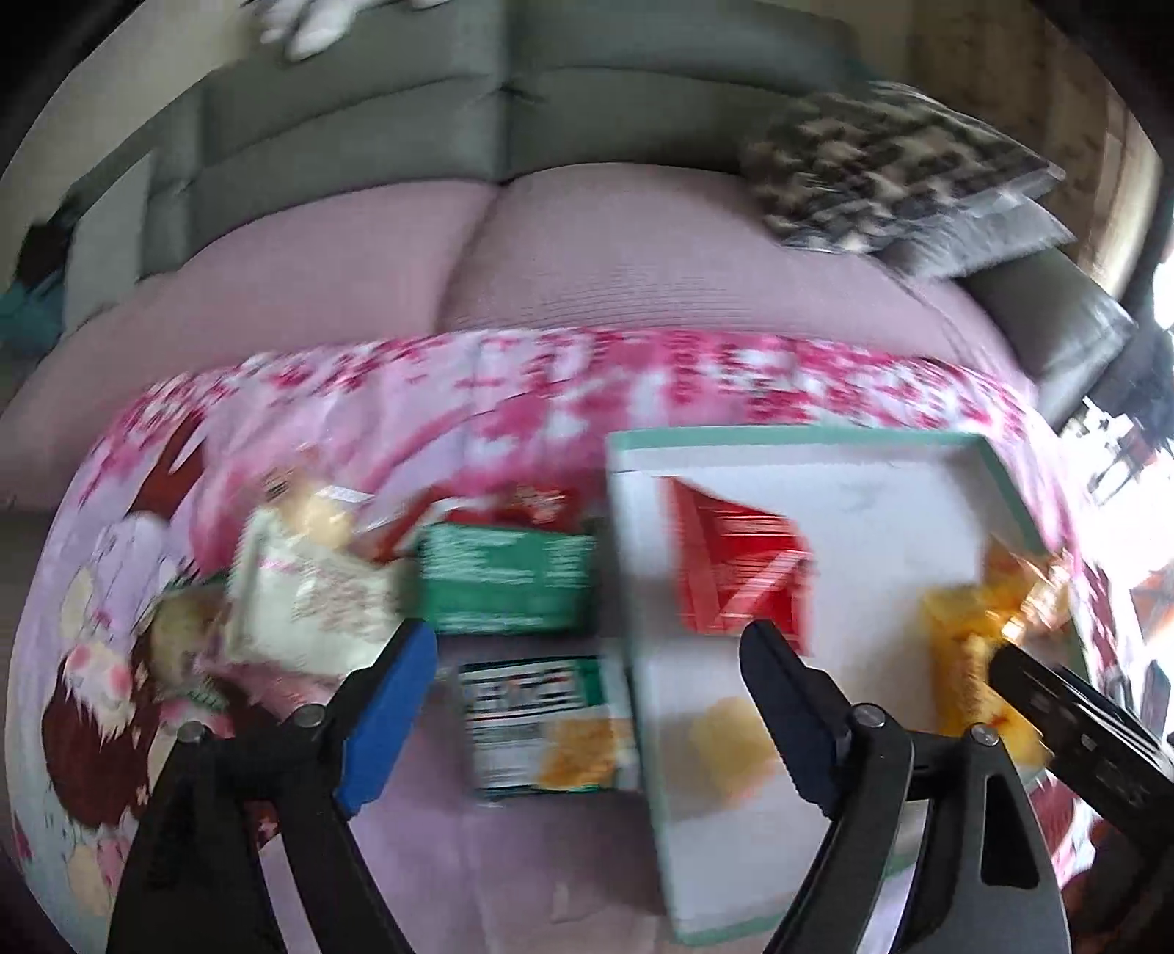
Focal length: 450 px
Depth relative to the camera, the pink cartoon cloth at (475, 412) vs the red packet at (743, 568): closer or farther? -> Farther.
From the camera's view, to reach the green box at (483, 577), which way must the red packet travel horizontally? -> Left.
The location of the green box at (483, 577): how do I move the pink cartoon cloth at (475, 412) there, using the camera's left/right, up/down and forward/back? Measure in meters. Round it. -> Right by 0.03m, down by 0.08m and back by 0.10m.
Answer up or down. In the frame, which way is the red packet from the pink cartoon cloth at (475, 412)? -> Down.
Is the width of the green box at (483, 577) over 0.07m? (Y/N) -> N.
